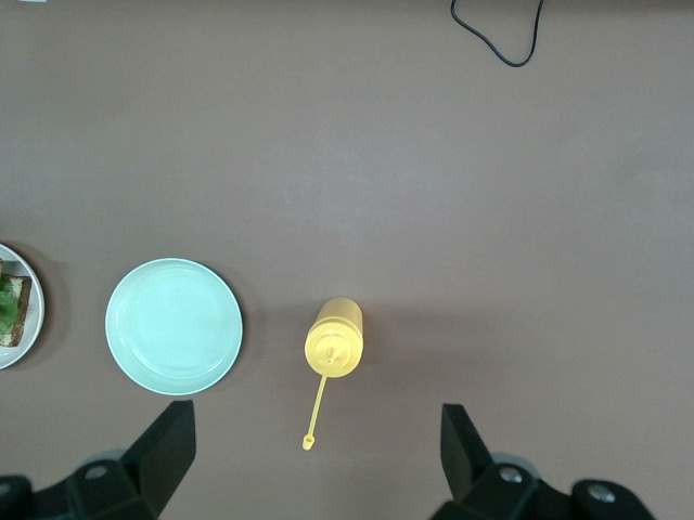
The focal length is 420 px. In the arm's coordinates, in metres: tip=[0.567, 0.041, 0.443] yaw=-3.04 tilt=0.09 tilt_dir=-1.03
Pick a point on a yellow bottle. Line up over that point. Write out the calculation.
Yellow bottle: at (333, 347)
Spot straight below the gripper: (351, 291)
Error right in the image ≈ -0.015 m
Error up in the image ≈ -0.040 m
Image right, in the arm's axes = (cos(yaw), sin(yaw)) = (cos(-3.04), sin(-3.04)) = (-0.995, -0.101)
Image up, in the arm's axes = (-sin(yaw), cos(yaw)) = (0.101, -0.995)
Move = error right × image right + error up × image up = -0.015 × (-0.995, -0.101) + (-0.040) × (0.101, -0.995) = (0.011, 0.041) m
New position = tip + move = (0.567, 0.041) + (0.011, 0.041) = (0.578, 0.082) m
Length of the move = √(0.011² + 0.041²) = 0.042 m
Lined up already (within 0.02 m)? 0.042 ≥ 0.02, so no
